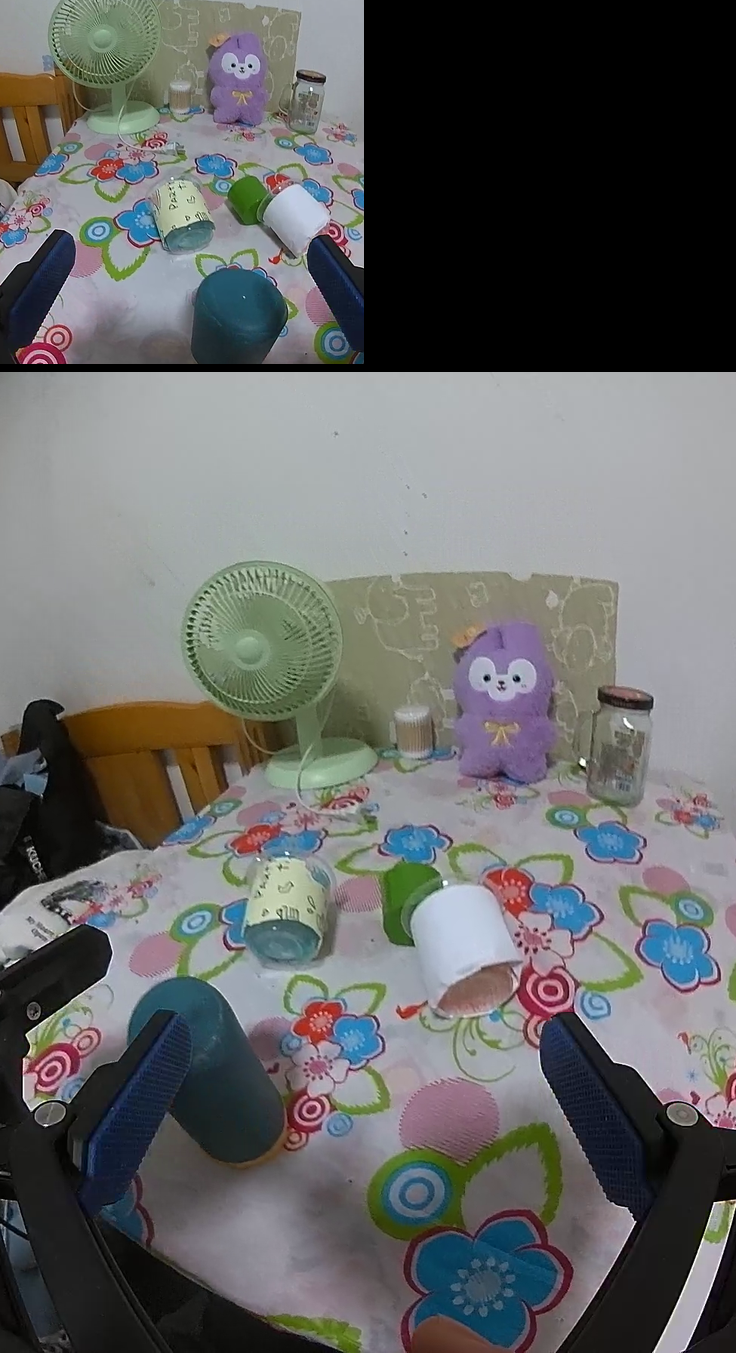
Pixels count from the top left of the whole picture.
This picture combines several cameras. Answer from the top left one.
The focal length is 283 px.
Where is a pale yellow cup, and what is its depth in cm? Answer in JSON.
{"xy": [185, 215], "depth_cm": 29.7}
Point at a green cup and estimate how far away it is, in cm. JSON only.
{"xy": [246, 206], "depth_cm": 34.9}
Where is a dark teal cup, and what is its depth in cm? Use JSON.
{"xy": [237, 322], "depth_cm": 14.4}
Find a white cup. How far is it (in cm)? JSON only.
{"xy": [297, 219], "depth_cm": 30.1}
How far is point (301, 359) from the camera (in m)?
0.196
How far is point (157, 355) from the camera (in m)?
0.208
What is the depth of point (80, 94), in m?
0.690
